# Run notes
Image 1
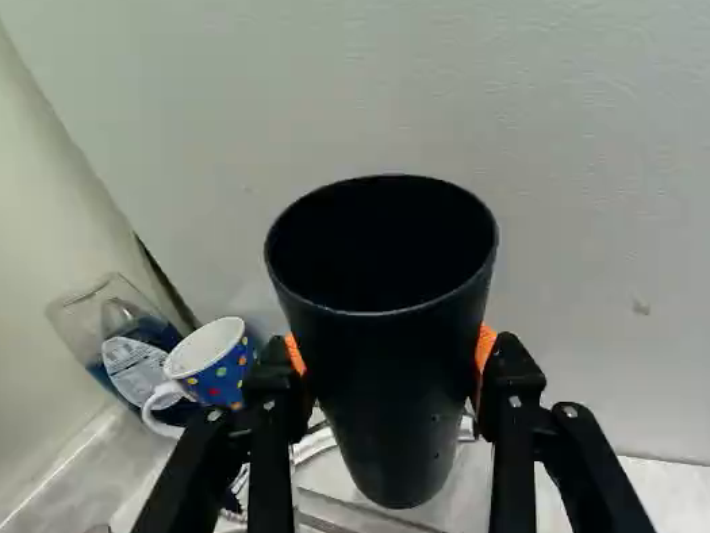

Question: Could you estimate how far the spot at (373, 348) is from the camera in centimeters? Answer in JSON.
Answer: {"answer_cm": 8.3}

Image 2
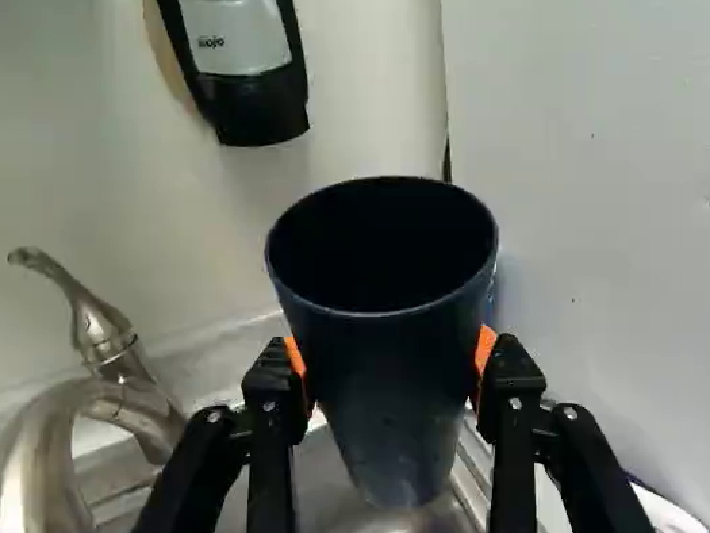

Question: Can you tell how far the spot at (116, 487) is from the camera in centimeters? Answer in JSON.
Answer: {"answer_cm": 37.5}

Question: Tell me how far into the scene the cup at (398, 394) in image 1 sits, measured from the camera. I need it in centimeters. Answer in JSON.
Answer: {"answer_cm": 9.4}

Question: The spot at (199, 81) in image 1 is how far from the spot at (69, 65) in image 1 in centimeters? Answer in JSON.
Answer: {"answer_cm": 14.9}

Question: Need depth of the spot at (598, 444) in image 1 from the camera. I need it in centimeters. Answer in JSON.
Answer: {"answer_cm": 9.9}

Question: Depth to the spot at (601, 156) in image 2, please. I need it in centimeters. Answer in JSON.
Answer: {"answer_cm": 21.7}

